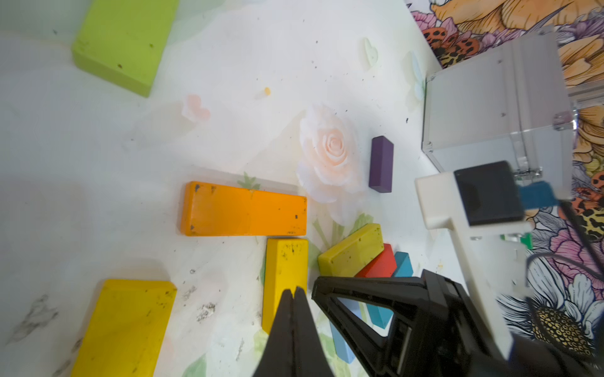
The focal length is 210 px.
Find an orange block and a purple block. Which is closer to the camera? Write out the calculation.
Orange block: at (221, 210), depth ~ 12.5 cm
Purple block: at (382, 148), depth ~ 25.6 cm
Comparison: 12.5 < 25.6
Answer: orange block
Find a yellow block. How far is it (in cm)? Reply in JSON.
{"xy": [131, 316], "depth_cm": 9.6}
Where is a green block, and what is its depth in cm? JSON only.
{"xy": [118, 46], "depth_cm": 10.2}
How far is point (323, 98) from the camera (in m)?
0.217
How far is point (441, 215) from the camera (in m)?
0.130
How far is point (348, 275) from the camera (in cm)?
19.5
